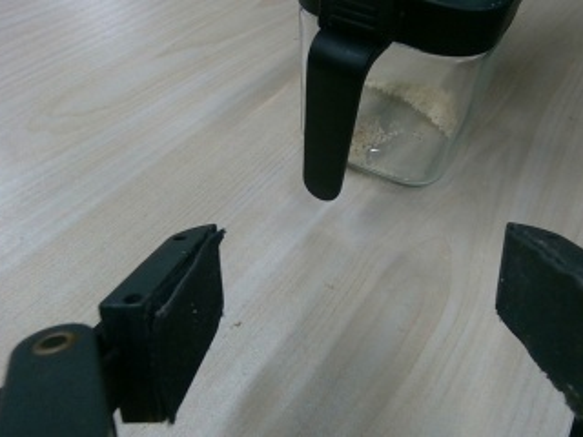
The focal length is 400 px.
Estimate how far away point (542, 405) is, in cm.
12.7
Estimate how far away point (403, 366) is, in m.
0.13
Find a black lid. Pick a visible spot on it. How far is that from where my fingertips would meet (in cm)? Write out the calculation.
Where the fingertips would meet: pixel (363, 244), depth: about 11.4 cm
Black lid: pixel (449, 28), depth: about 11.5 cm
Ahead = object depth - fingertip depth = 11.5 - 11.4 = 0.1 cm
Right of the fingertips: about 2.5 cm
Down from the fingertips: about -6.3 cm
Straight-line distance = sqrt(ahead^2 + right^2 + down^2) = sqrt(0.1^2 + 2.5^2 + (-6.3)^2) = 6.8 cm
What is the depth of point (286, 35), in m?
0.26
